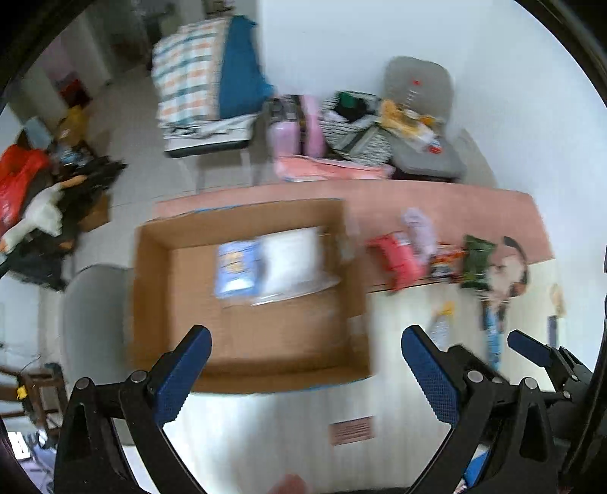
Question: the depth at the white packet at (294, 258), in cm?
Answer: I'd estimate 35 centimeters.

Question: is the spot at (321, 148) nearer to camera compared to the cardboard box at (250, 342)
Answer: no

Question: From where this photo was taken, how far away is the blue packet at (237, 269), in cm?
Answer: Roughly 37 centimeters.

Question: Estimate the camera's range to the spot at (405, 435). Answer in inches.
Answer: Around 12 inches.

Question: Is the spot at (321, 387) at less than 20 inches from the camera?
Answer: yes

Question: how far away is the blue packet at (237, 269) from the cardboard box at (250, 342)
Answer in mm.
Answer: roughly 120 millimeters

